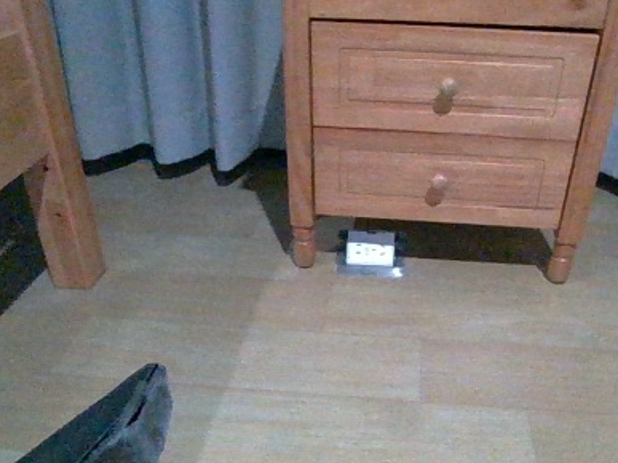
- What depth would a depth sensor at the camera report for the surface at (174, 112)? No need to be exact. Reply in plain English.
- The camera is 120 cm from the surface at (174, 112).
- Depth to the surface at (182, 150), please. No need to be exact. Reply in plain English.
- 125 cm.
- Tell me whether the surface at (467, 337) is closer to the camera than the surface at (71, 427). True or false?
- False
- closest to cam between the surface at (425, 360) and the surface at (168, 182)? Reply in plain English.
- The surface at (425, 360) is in front.
- Range to the surface at (388, 284)? No need to be exact. Reply in plain English.
- Approximately 101 cm.
- Estimate how far the surface at (182, 150) lies from the surface at (71, 427) in the physical scene. No need to be exact. Reply in plain English.
- Just about 120 cm.
